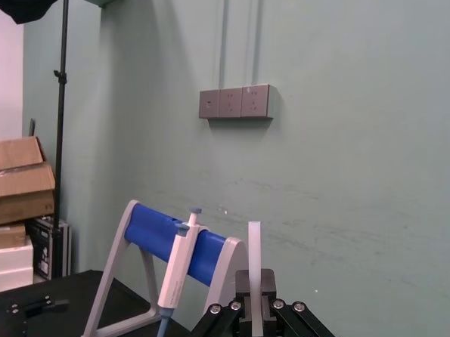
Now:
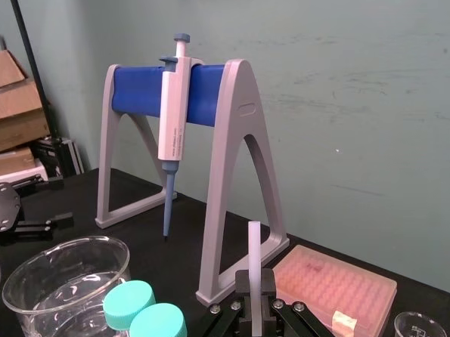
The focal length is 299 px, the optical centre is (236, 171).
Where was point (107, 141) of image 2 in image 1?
[112, 265]
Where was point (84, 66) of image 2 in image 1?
[100, 163]
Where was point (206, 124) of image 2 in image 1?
[203, 282]
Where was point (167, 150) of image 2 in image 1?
[167, 299]
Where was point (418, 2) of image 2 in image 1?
[383, 185]
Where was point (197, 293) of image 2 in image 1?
out of view
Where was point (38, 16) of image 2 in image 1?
[72, 114]
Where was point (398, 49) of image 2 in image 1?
[369, 216]
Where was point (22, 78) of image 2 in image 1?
[40, 161]
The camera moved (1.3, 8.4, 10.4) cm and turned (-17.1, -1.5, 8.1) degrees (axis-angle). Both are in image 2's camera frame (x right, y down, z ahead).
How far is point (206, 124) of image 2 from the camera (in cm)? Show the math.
Match in image 1: (203, 282)
Lens distortion: small
Without the rotation = (203, 282) rotated by (17.1, 1.5, -8.1) degrees = (222, 191)
Shift in y = 191 - 124 = 67 px
Pixels from centre = 191 - 171 = 20 px
Depth = (focal length · move down - pixels from centre · move ahead) / shift = (299 · 8.4 - 20 · 10.4) / 67 = (2511.6 - 208) / 67 = 2303.6 / 67 = 34.4 cm
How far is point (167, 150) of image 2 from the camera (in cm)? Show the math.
Match in image 1: (167, 299)
Lens distortion: small
Without the rotation = (167, 299) rotated by (17.1, 1.5, -8.1) degrees = (191, 210)
Shift in y = 210 - 150 = 60 px
Pixels from centre = 210 - 171 = 39 px
Depth = (focal length · move down - pixels from centre · move ahead) / shift = (299 · 8.4 - 39 · 10.4) / 60 = (2511.6 - 405.6) / 60 = 2106 / 60 = 35.1 cm
